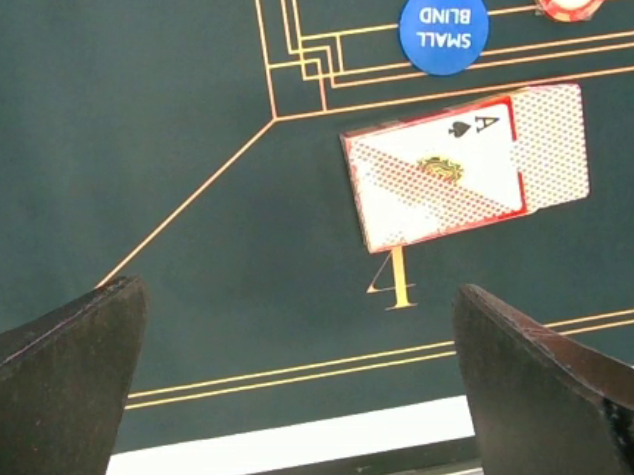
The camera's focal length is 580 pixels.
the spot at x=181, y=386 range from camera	353 millimeters
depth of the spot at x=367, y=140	301 millimeters
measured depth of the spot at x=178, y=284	334 millimeters
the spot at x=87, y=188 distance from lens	314 millimeters
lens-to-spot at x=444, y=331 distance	359 millimeters
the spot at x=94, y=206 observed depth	317 millimeters
